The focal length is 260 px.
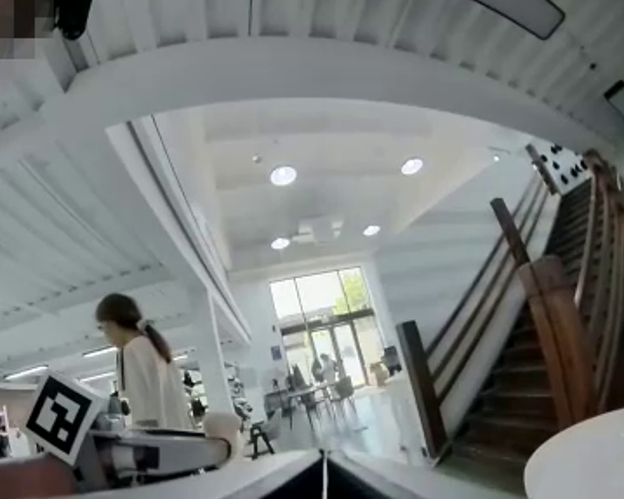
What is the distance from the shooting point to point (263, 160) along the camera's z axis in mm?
5864

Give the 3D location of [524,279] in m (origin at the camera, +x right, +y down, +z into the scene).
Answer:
(0.969, 0.083, 0.992)

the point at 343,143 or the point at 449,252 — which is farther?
the point at 343,143

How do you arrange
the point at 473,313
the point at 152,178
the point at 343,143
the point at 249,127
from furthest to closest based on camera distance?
the point at 343,143 > the point at 249,127 > the point at 473,313 > the point at 152,178

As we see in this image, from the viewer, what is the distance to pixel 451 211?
3.038 metres

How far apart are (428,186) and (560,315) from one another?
21.504ft

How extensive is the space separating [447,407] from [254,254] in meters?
6.310

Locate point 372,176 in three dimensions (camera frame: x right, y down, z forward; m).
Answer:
(1.549, -1.940, 6.865)

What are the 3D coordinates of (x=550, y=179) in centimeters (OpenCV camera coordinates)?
(435.5, -159.5, 393.7)

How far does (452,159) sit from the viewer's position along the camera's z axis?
6.186 meters

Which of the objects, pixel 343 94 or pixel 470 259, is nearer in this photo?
pixel 343 94

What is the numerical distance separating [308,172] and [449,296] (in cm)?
487.4

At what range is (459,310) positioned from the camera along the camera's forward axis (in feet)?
7.746

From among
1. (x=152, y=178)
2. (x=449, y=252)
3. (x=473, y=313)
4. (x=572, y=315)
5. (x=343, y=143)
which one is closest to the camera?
(x=572, y=315)

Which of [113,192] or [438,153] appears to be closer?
[113,192]

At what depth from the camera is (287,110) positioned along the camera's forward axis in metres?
4.996

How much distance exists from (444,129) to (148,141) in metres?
6.163

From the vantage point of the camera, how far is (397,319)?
2235 millimetres

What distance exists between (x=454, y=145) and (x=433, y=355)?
18.820 ft

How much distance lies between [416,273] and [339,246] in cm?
531.1

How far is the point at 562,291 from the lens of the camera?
0.842 metres

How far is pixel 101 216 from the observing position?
6.126ft

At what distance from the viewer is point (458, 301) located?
7.957ft
